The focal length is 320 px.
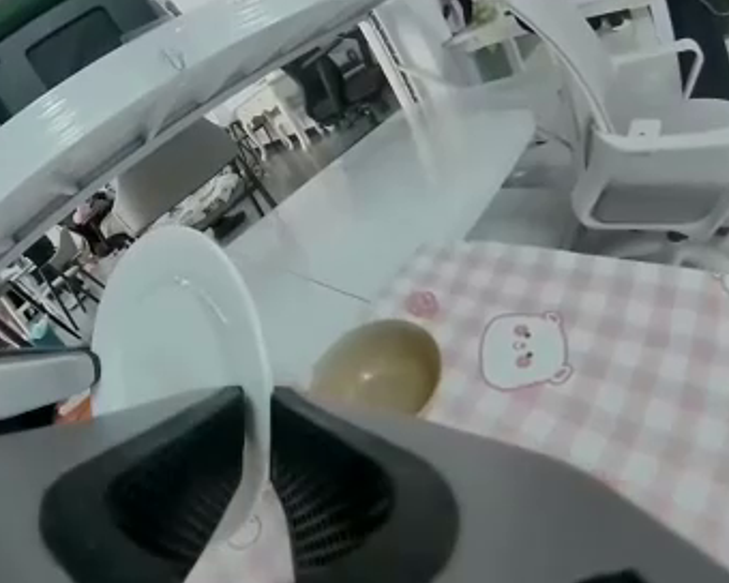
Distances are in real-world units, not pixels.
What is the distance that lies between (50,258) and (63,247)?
0.15 metres

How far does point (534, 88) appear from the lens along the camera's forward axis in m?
0.79

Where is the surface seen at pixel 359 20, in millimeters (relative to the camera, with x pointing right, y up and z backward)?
(44, 987, -964)

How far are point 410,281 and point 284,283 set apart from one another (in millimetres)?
249

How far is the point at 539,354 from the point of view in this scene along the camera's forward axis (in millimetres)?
285

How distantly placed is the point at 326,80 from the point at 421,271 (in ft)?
4.69

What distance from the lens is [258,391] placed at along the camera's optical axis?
4.38 inches

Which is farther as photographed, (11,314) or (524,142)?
(11,314)

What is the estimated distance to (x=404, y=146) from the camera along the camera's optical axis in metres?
0.87

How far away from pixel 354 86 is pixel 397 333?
1592 millimetres

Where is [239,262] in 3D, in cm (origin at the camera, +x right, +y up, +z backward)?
(-29.5, 6.4, -72.7)

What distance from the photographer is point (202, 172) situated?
83.8 cm

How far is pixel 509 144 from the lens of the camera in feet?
2.07

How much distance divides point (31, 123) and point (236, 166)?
3.188 feet

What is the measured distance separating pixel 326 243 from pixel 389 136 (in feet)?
1.94

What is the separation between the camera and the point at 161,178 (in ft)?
2.53

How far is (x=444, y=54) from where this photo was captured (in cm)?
110.9

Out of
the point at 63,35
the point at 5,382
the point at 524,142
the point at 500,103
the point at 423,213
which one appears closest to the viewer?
the point at 5,382

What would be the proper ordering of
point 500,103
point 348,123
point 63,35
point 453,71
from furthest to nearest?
point 348,123, point 453,71, point 500,103, point 63,35

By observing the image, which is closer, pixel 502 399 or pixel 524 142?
pixel 502 399

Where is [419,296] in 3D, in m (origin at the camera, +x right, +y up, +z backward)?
(0.064, -0.007, -0.396)

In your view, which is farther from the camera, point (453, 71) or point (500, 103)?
point (453, 71)

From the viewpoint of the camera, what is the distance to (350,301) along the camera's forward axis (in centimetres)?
46.1
